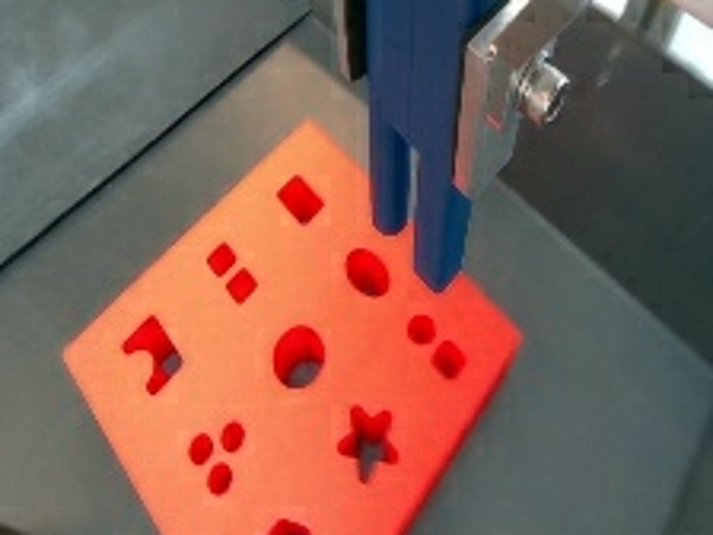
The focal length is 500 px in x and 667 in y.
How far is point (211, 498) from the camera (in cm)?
30.4
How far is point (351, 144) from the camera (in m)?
0.493
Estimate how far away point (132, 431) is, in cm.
32.0
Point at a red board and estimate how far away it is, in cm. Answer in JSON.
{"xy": [284, 370], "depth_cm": 36.8}
